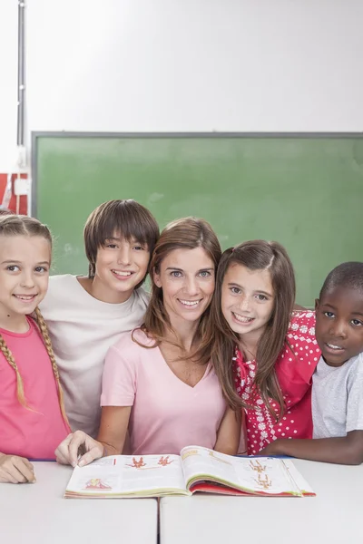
(1) What length does the open book near (186, 475) have? Reply in plain English.
Solution: Roughly 0.39 m.
(2) Work out how far the open book near (186, 475) is from the camera's viewpoint. Reply in plain English.
Solution: The camera is 1.54 m from the open book near (186, 475).
(3) What's the depth of the boy with brown hair near (99, 303) in this frame? Reply in plain English.
Solution: Close to 2.05 m.
